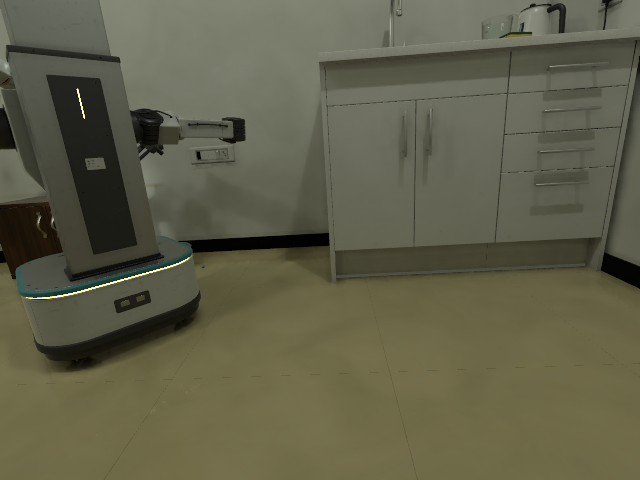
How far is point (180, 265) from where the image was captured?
1.129 meters

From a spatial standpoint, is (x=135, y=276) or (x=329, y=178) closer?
(x=135, y=276)

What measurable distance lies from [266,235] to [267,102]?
75.6 centimetres

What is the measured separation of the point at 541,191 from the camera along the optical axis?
1.336m

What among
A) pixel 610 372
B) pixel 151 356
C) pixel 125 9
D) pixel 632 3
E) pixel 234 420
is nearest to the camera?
pixel 234 420

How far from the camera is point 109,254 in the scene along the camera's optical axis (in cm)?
102.7

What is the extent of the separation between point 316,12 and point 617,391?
1.905 m

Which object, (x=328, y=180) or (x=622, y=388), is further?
(x=328, y=180)

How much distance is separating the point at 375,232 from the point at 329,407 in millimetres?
782

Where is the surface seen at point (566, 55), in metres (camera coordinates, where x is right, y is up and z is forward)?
(0.889, 0.666, 1.199)

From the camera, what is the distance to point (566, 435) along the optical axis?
67.2 centimetres

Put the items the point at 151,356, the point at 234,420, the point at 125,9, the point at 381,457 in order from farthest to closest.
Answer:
the point at 125,9 → the point at 151,356 → the point at 234,420 → the point at 381,457

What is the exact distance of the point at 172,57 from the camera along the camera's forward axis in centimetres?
177.0

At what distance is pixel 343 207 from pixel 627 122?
1128 mm

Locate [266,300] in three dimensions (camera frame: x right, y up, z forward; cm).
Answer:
(-21.8, -24.7, 135.5)

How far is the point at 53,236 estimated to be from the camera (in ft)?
5.672

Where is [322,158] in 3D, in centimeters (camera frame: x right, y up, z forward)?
(1.4, 46.4, 189.2)

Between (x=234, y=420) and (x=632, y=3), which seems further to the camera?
(x=632, y=3)

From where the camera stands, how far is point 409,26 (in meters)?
1.696

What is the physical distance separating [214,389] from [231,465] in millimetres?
241

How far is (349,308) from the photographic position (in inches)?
48.98

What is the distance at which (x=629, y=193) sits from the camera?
1.278 metres

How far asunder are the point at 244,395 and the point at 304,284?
68.5 centimetres
